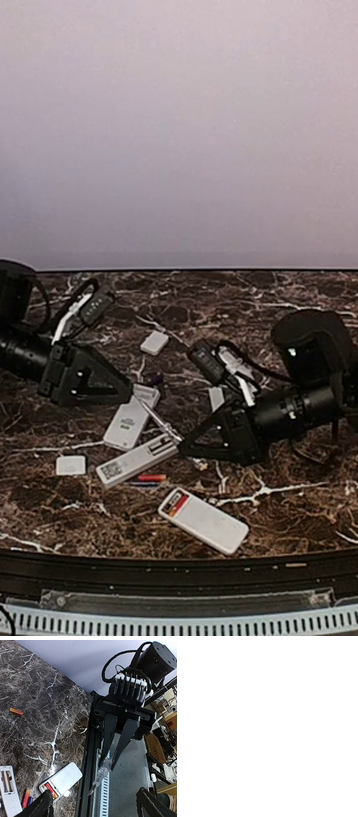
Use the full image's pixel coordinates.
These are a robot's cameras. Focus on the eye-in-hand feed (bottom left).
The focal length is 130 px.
Aligning the fingers with the lone battery located at (16, 712), as seen in the wrist camera, takes a vertical move of 4 mm up.
To center on the lone battery located at (16, 712), the arm must translate left.
